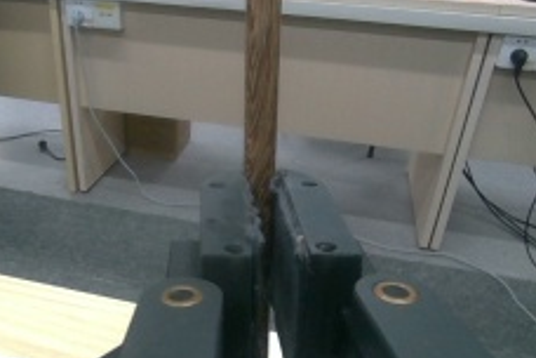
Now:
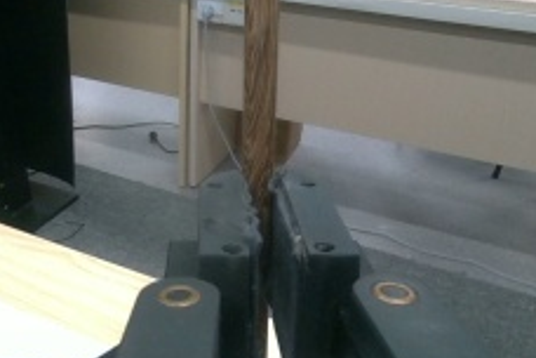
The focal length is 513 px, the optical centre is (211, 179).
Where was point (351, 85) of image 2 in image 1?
[222, 80]
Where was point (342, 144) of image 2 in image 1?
[231, 138]
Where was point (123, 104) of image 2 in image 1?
[11, 115]
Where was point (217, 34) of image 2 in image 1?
[90, 38]
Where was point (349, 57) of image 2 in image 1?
[217, 54]
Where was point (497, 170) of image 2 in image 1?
[371, 150]
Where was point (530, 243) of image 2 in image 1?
[399, 213]
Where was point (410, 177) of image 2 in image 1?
[294, 164]
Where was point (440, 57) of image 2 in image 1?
[298, 49]
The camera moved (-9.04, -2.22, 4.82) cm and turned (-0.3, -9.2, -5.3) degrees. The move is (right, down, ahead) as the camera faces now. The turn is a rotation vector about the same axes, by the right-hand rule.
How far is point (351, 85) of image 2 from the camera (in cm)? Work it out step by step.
In image 1: (222, 80)
Lens distortion: small
Corrected for the turn = (222, 80) rotated by (0.3, 9.2, 5.3) degrees = (315, 81)
Parallax in x = 315 - 351 = -36 px
Pixels from centre = 315 - 211 = 104 px
Depth = (focal length · move right - pixels from centre · move ahead) / parallax = (513 · (-9.04) - 104 · 4.82) / (-36) = (-4637.52 - 501.28) / (-36) = -5138.8 / (-36) = 142.7 cm
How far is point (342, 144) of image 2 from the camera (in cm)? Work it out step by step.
In image 1: (231, 138)
Lens distortion: small
Corrected for the turn = (231, 138) rotated by (0.3, 9.2, 5.3) degrees = (319, 140)
Parallax in x = 319 - 342 = -23 px
Pixels from centre = 319 - 211 = 108 px
Depth = (focal length · move right - pixels from centre · move ahead) / parallax = (513 · (-9.04) - 108 · 4.82) / (-23) = (-4637.52 - 520.56) / (-23) = -5158.08 / (-23) = 224.3 cm
